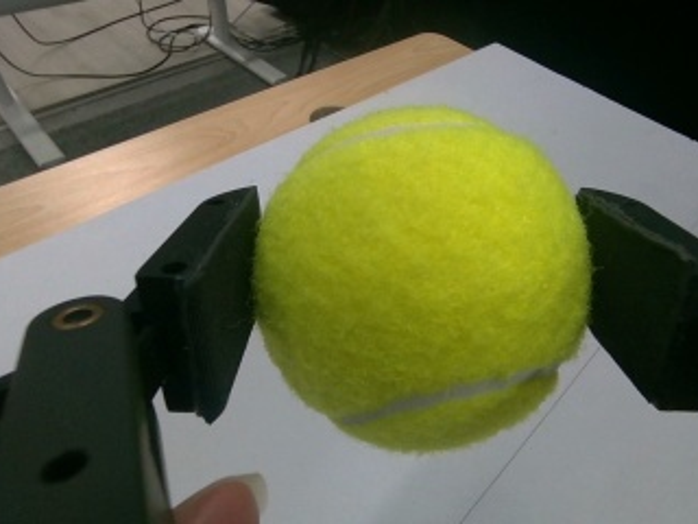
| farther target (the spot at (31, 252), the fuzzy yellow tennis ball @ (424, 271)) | the spot at (31, 252) |
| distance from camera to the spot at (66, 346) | 70 millimeters |
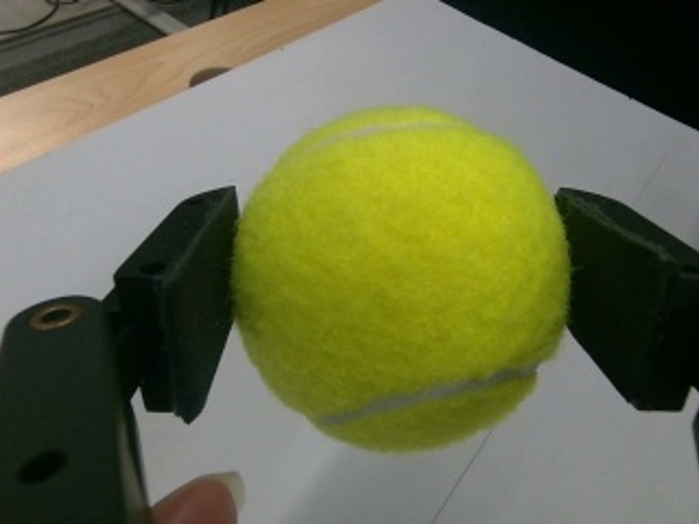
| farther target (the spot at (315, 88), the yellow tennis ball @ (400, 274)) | the spot at (315, 88) |
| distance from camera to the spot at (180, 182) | 295 millimeters |
